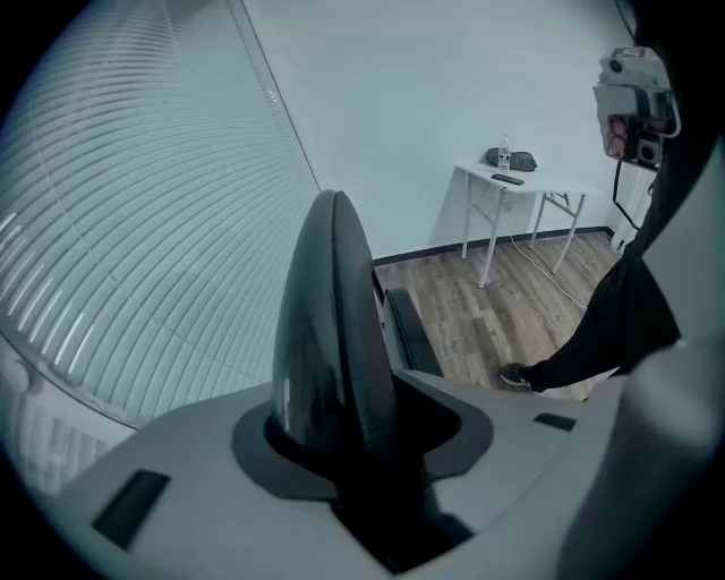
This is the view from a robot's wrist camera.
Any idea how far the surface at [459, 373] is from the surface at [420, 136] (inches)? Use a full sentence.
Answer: The actual distance between the surface at [459, 373] and the surface at [420, 136] is close to 58.6 inches.
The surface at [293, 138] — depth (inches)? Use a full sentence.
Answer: The surface at [293, 138] lies at roughly 26.8 inches from the camera.
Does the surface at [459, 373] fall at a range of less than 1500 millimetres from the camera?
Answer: Yes
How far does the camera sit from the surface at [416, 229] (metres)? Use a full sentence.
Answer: Looking through the camera, the surface at [416, 229] is about 1.369 metres away.
